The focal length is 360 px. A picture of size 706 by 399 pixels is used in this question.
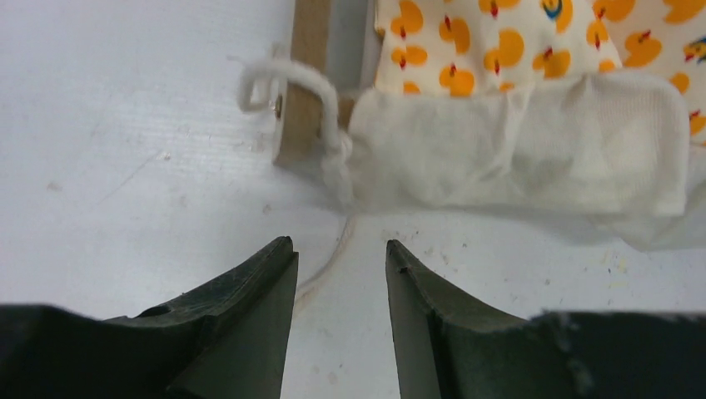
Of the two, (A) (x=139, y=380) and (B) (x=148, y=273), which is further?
(B) (x=148, y=273)

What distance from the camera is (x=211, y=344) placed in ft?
0.21

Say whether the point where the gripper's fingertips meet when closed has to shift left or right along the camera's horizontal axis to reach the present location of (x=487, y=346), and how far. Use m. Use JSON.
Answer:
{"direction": "right", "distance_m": 0.021}

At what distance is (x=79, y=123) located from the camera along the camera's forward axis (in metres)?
0.23

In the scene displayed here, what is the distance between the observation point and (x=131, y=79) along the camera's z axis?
240 mm

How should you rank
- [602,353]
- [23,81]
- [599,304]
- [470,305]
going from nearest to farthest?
[602,353], [470,305], [23,81], [599,304]

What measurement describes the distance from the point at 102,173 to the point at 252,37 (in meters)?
0.14

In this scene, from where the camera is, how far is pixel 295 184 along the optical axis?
0.888 ft

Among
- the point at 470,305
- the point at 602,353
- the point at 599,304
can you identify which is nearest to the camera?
the point at 602,353

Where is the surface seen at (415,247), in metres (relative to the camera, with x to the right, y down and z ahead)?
(0.053, 0.036, 0.297)

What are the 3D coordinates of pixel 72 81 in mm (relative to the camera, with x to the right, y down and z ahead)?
(-182, -80, 232)

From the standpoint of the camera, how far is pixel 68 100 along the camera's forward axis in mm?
232

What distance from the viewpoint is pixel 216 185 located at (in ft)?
0.84

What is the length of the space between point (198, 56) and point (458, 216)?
0.23 m

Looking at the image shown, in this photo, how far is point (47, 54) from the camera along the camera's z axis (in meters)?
0.23

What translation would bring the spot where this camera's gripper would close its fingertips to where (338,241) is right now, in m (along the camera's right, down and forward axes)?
(-0.005, 0.012, 0.132)

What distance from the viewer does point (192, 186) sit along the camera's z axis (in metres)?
0.25

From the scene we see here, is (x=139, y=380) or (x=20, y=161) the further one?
(x=20, y=161)

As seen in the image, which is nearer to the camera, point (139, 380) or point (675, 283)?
point (139, 380)

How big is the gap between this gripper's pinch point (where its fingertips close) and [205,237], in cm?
14.7

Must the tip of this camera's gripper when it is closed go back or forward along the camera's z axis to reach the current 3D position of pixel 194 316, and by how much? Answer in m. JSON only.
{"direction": "back", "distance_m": 0.081}

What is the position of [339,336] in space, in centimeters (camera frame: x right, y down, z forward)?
(-0.9, 10.5, 28.6)

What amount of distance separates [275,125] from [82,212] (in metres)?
0.14

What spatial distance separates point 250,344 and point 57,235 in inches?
8.95

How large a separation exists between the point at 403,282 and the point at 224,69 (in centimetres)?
22.0

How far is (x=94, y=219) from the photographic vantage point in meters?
0.24

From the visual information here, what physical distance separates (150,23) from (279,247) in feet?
0.69
